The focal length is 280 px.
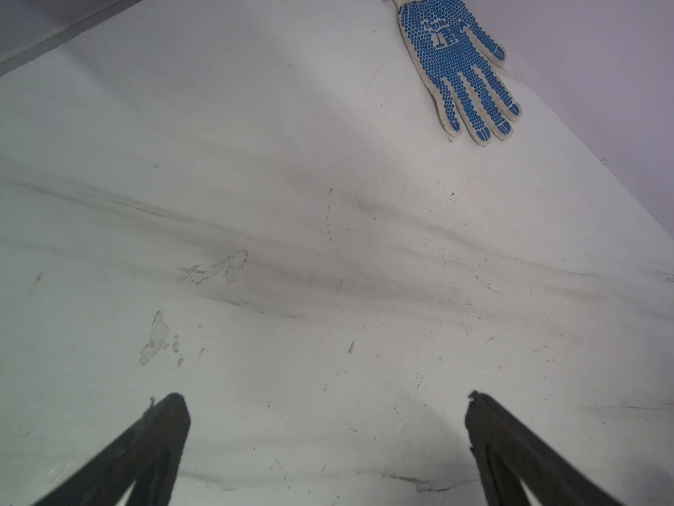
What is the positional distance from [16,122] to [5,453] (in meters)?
0.179

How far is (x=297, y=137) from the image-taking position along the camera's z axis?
239 millimetres

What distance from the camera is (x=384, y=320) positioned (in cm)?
23.0

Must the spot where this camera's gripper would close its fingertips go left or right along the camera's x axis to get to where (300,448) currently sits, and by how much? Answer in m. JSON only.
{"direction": "left", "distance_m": 0.023}

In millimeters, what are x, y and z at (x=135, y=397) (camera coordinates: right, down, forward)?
(-118, 79, 164)

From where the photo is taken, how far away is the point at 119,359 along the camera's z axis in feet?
0.544

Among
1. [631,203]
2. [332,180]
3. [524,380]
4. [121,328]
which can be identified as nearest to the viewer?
[121,328]

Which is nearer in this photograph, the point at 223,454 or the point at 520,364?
the point at 223,454

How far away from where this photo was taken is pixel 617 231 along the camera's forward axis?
36.8cm

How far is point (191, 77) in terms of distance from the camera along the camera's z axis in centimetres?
21.9

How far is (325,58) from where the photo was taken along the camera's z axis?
10.58 inches

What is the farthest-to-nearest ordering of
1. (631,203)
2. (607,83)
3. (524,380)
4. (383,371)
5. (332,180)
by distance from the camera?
(631,203)
(607,83)
(524,380)
(332,180)
(383,371)

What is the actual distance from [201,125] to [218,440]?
20.5 cm

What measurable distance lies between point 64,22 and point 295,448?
33.7 centimetres

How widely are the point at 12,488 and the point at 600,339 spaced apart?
47.8 cm

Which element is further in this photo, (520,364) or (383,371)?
(520,364)

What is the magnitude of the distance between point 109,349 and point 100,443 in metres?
0.046

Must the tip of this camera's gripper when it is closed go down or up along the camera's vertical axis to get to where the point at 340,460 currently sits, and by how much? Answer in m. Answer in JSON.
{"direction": "down", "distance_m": 0.083}

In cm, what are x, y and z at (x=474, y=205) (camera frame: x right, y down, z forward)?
(14.0, -4.6, 29.2)

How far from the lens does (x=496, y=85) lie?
0.340m

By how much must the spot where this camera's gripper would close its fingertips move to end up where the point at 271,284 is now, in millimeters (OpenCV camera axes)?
(-46, -28, 109)

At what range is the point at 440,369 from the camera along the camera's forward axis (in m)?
0.237

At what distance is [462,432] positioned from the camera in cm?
23.2

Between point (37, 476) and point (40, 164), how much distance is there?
165 mm

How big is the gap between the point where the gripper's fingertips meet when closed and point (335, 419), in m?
0.120

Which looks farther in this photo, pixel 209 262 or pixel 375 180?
pixel 375 180

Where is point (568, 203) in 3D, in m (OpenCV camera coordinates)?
(0.278, -0.056, 0.347)
